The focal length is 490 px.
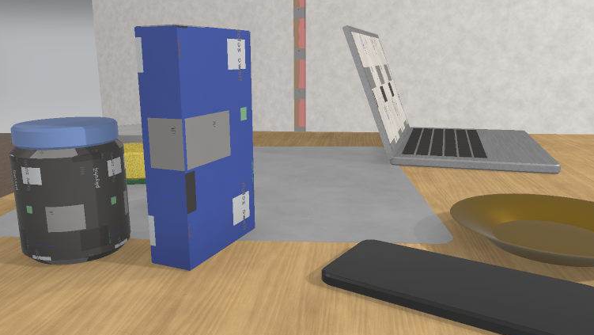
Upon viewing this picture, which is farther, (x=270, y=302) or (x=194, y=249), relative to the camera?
(x=194, y=249)

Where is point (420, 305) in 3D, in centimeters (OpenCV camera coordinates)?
(7.2, 8.0, 28.9)

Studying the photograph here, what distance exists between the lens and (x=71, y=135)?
335 millimetres

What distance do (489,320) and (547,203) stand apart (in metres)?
0.227

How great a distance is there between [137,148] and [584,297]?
491 millimetres

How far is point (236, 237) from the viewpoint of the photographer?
0.400 meters

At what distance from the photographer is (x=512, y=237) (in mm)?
397

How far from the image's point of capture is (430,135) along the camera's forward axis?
0.849 metres

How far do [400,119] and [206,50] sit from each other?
0.580 m

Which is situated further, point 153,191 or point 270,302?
point 153,191

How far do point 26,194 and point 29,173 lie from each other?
0.016 m

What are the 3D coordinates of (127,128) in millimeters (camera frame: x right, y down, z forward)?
(-268, -61, 761)

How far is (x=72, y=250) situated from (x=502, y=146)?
0.625 meters

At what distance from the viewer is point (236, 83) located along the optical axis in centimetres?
38.0

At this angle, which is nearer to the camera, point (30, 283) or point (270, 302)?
point (270, 302)

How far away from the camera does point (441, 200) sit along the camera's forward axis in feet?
1.689

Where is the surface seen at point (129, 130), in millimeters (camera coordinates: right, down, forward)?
(-266, -59, 763)

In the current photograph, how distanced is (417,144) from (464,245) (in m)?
0.396

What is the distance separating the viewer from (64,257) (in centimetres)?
34.7

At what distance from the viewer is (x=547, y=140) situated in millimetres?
873

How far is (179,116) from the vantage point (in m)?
0.320
